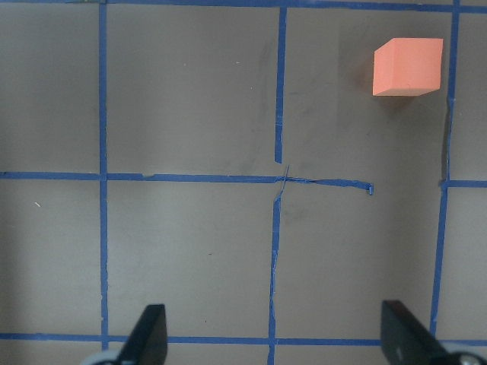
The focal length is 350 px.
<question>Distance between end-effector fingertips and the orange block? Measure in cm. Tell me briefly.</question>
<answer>Measured at the fingertips, my distance to the orange block is 38.1 centimeters.</answer>
